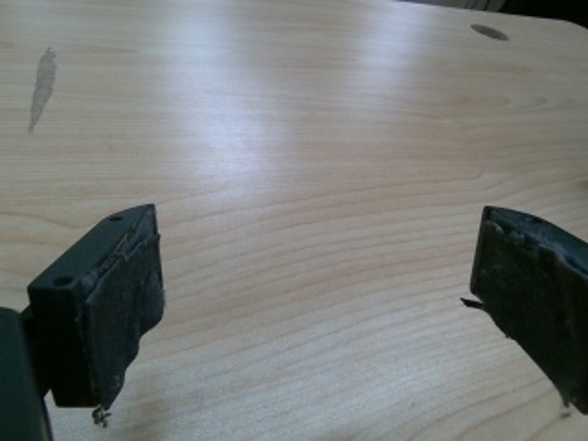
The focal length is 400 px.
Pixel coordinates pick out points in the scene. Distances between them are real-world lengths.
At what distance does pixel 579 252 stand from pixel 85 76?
0.24 metres

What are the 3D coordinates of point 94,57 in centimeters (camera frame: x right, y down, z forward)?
(-12.4, -10.1, 24.1)

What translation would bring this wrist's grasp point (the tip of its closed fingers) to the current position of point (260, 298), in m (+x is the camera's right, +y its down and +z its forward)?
(-0.017, 0.021, 0.030)

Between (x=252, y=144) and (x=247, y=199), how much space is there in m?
0.04

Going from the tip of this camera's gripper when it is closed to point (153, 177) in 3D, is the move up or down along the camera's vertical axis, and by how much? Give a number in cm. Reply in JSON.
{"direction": "up", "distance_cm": 2.7}

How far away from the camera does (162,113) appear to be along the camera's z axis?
21.4 cm

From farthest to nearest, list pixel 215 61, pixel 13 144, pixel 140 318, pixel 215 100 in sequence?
pixel 215 61
pixel 215 100
pixel 13 144
pixel 140 318

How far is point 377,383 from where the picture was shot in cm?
13.1

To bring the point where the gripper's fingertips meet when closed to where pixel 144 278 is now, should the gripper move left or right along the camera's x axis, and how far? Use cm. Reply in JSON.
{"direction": "left", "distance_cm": 3.8}

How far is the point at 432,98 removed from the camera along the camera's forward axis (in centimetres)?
31.0

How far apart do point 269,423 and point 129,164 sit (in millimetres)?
126

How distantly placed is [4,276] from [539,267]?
0.15m

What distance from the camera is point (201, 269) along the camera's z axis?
0.482ft

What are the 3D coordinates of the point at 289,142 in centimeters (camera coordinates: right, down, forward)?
(-0.3, -4.3, 22.1)

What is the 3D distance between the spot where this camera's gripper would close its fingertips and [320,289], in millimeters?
44

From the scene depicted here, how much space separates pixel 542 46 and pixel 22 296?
1.951 ft

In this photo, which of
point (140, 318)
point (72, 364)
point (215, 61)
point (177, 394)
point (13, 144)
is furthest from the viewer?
point (215, 61)

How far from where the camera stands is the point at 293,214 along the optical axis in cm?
18.0

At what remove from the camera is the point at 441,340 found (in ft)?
0.49

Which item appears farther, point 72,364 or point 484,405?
point 484,405

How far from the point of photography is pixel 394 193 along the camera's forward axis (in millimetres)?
209

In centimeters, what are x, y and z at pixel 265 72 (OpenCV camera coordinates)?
(-2.0, -10.4, 27.8)

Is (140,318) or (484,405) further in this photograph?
(484,405)

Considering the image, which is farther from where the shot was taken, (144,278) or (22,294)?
(22,294)

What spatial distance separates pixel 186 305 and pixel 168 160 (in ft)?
0.26

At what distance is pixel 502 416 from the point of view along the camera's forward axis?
0.436ft

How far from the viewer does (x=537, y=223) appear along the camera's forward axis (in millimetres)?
86
